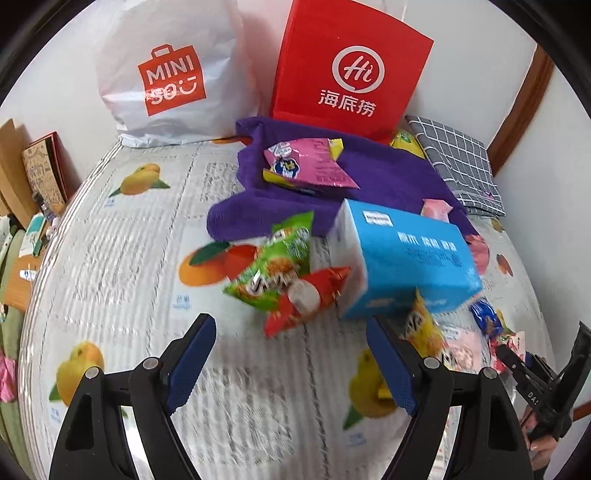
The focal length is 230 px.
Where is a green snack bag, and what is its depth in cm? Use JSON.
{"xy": [284, 259], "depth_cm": 15.4}
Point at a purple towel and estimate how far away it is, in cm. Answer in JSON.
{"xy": [390, 177], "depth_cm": 34.1}
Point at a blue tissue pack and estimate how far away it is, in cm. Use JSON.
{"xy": [397, 252], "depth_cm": 16.0}
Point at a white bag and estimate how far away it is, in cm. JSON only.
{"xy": [185, 92], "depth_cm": 21.9}
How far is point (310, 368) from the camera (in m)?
0.156
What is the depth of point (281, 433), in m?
0.121
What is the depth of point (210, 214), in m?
0.192
